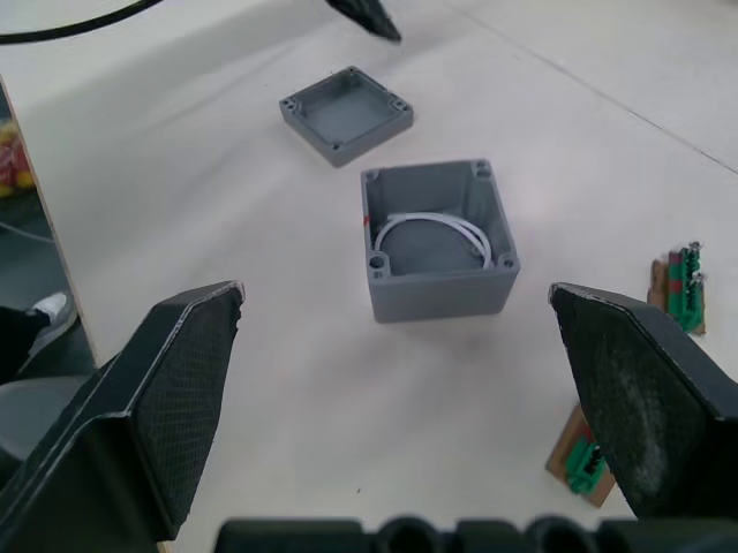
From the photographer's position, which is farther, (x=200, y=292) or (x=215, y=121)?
(x=215, y=121)

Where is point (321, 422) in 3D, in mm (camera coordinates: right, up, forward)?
(-23, -73, 218)

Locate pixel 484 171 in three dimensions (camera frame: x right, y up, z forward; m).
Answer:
(0.063, 0.055, 0.246)

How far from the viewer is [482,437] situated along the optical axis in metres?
0.205

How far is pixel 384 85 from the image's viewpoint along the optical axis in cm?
36.3

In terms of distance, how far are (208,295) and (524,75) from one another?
34.8 centimetres

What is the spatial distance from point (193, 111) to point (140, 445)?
365mm

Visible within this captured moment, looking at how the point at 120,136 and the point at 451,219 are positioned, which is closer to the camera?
the point at 451,219

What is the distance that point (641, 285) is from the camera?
0.781ft

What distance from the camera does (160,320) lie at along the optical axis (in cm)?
7.3

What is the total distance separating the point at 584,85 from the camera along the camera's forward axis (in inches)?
13.35

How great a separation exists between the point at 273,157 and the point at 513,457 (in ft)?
0.818

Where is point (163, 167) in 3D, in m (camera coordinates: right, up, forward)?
(-0.153, 0.078, 0.336)

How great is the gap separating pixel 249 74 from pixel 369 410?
31.2 cm

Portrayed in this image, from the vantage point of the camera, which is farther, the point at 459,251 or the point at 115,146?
the point at 115,146

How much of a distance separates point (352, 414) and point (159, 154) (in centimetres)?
25.2

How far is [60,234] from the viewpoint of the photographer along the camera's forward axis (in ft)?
1.014

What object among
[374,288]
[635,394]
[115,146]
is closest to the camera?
[635,394]

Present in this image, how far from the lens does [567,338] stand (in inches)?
3.80

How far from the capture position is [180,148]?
346mm

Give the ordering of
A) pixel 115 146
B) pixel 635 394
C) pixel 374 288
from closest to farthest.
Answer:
pixel 635 394 < pixel 374 288 < pixel 115 146

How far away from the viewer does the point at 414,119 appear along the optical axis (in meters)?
0.335

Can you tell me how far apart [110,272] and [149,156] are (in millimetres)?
107
